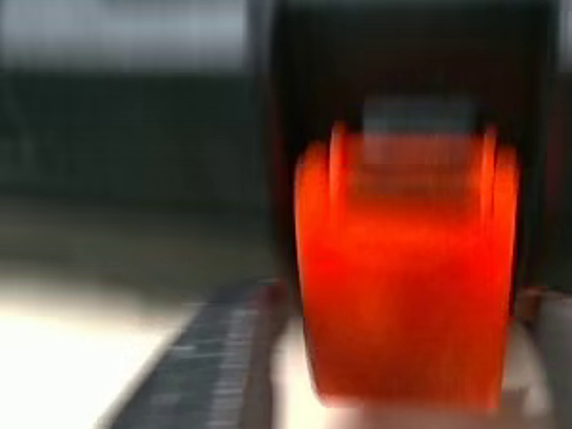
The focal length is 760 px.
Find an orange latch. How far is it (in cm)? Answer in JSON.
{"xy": [405, 214], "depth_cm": 9.3}
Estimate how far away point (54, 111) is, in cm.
10.3
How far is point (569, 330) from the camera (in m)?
0.09
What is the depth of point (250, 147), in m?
0.10
